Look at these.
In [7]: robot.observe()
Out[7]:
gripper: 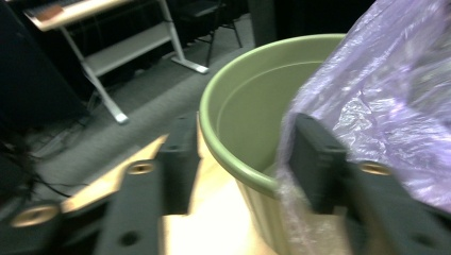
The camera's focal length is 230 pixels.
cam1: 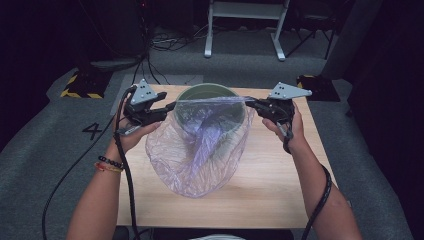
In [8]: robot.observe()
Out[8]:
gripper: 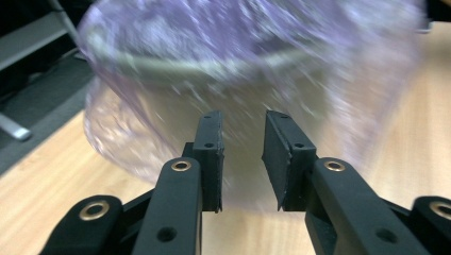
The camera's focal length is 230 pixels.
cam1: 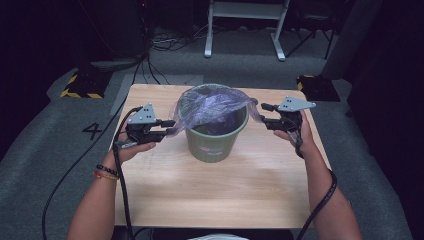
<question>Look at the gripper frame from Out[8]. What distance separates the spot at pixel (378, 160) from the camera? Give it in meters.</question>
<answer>0.28 m</answer>
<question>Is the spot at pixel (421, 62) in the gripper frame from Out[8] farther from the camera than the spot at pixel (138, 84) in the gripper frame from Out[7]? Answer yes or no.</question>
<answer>No</answer>
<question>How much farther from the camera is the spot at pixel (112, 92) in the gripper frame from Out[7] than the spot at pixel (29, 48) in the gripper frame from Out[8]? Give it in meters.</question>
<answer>0.48 m</answer>
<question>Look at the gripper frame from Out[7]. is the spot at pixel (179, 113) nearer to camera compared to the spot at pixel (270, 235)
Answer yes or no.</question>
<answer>No</answer>
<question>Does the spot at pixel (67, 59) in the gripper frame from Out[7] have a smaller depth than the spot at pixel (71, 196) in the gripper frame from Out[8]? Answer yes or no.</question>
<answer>No</answer>
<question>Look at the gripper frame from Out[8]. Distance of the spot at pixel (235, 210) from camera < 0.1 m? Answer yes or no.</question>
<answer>No</answer>
